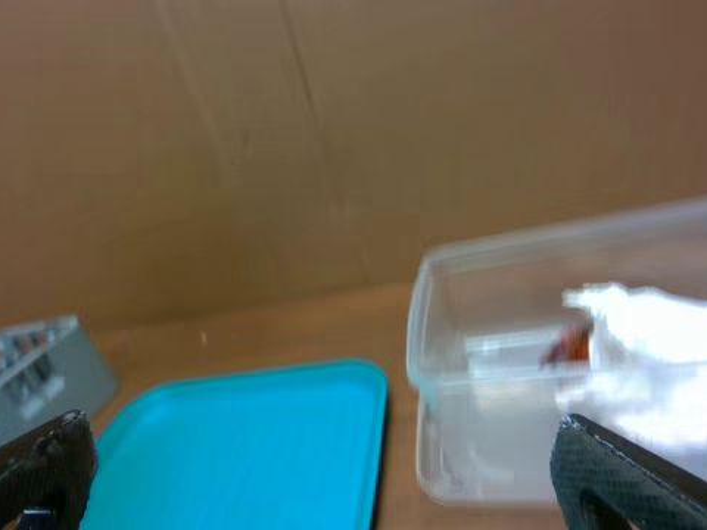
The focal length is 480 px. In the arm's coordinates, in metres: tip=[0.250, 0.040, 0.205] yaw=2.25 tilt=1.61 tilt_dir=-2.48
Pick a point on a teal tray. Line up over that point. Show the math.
Teal tray: pixel (239, 451)
Going straight down, the gripper lands: below the image
Error right in the image ≈ -0.148 m
Error up in the image ≈ 0.263 m
Image right, in the arm's axes = (cos(yaw), sin(yaw)) = (cos(2.25), sin(2.25)) = (-0.628, 0.778)
Image up, in the arm's axes = (-sin(yaw), cos(yaw)) = (-0.778, -0.628)
Move = error right · image right + error up · image up = -0.148 · (-0.628, 0.778) + 0.263 · (-0.778, -0.628) = (-0.112, -0.280) m
New position = tip + move = (0.250, 0.040) + (-0.112, -0.280) = (0.138, -0.240) m
Distance to move = √((-0.112)² + (-0.280)²) = 0.302 m
Lined up already (within 0.02 m)? 0.302 ≥ 0.02, so no
